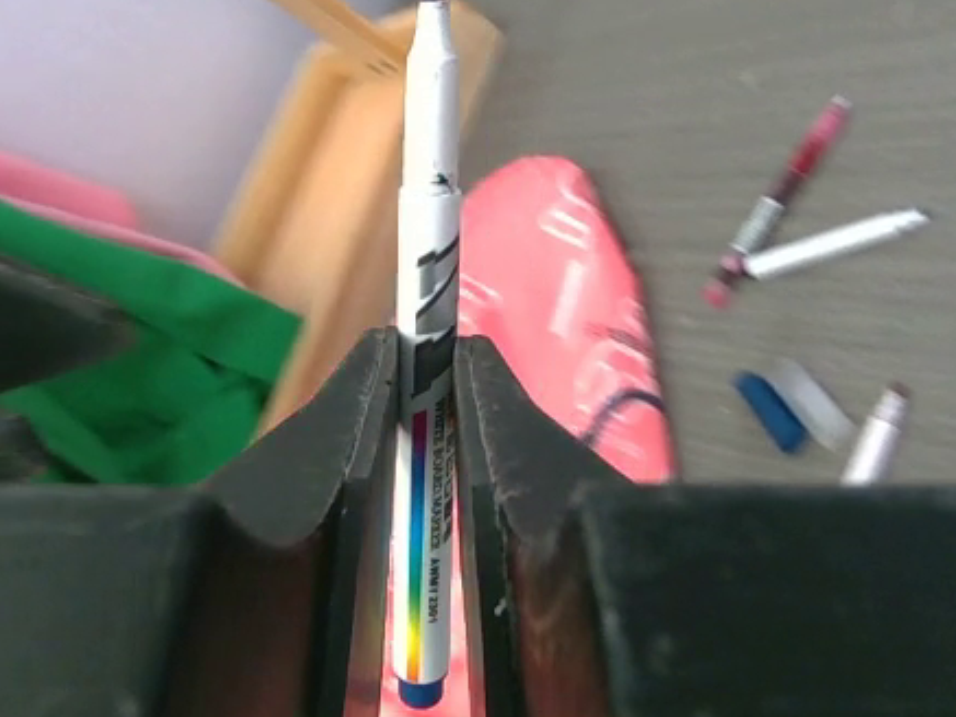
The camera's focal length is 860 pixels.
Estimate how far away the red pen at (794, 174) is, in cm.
42.5
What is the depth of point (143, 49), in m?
0.801
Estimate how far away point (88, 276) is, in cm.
61.2
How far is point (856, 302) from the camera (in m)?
0.368
